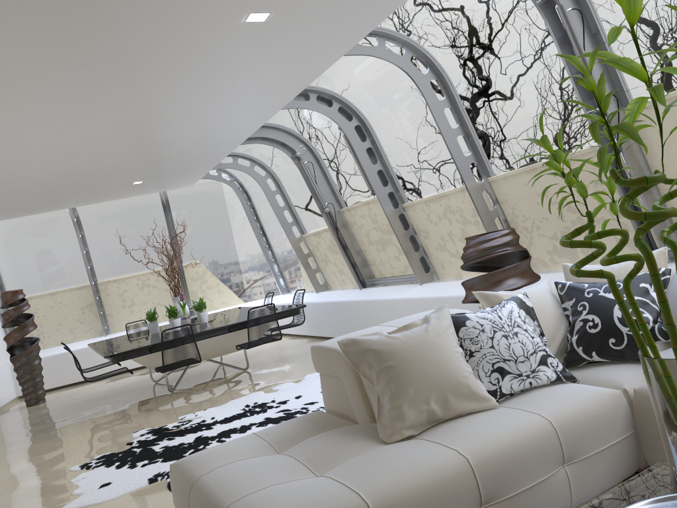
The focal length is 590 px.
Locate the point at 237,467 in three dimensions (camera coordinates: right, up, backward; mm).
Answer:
(-459, -967, -2651)

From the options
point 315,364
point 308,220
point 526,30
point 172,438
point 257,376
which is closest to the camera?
point 315,364

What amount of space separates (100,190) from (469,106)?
17.8 ft

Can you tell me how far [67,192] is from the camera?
313 inches

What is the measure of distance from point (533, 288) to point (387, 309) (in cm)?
415

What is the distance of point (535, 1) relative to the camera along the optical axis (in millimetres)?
4138

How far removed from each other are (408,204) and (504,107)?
1995 mm

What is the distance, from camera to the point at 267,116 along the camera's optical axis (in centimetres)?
623

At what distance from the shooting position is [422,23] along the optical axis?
5.18 meters

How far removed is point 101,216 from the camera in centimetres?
1050

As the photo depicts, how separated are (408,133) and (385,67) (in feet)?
2.70

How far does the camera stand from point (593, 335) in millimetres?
3012

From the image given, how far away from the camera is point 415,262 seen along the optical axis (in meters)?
7.17

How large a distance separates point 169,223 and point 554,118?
751 centimetres

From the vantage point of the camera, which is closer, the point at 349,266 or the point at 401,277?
the point at 401,277

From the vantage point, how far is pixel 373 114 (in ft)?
22.3

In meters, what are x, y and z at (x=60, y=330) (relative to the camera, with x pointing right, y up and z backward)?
(-5.09, -1.40, -10.73)

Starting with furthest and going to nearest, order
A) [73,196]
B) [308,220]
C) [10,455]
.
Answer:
[308,220]
[73,196]
[10,455]

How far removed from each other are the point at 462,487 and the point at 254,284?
31.6 ft

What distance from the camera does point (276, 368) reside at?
25.4 ft

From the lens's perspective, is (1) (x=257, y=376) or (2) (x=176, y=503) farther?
(1) (x=257, y=376)

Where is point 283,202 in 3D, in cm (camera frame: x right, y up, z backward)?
(-94, 88, -1003)
